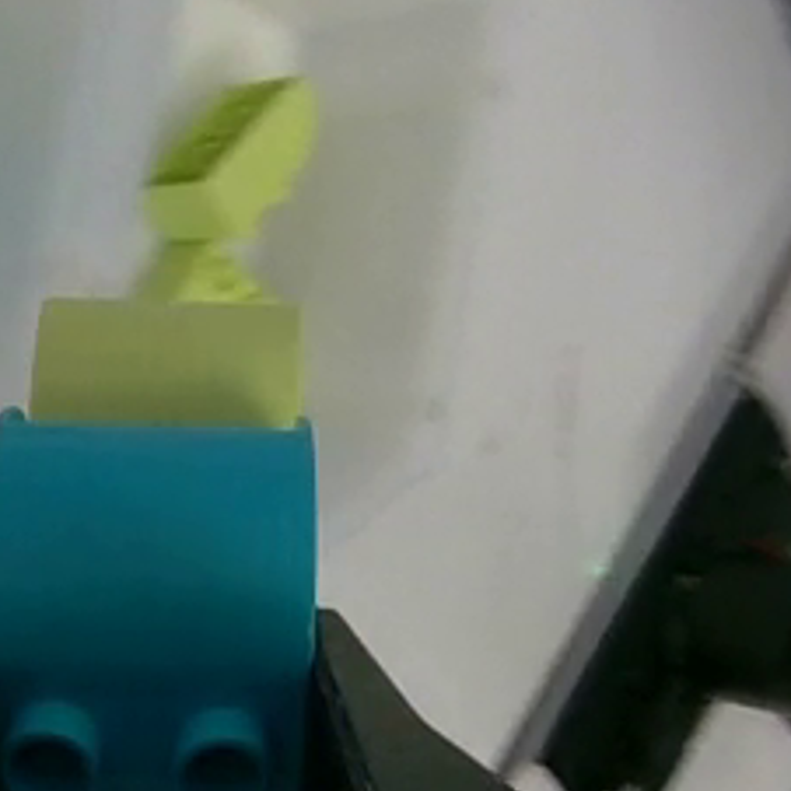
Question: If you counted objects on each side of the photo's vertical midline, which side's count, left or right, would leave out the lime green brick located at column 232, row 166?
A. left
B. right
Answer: B

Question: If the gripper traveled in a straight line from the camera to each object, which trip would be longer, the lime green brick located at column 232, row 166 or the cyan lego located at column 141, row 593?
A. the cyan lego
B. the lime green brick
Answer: B

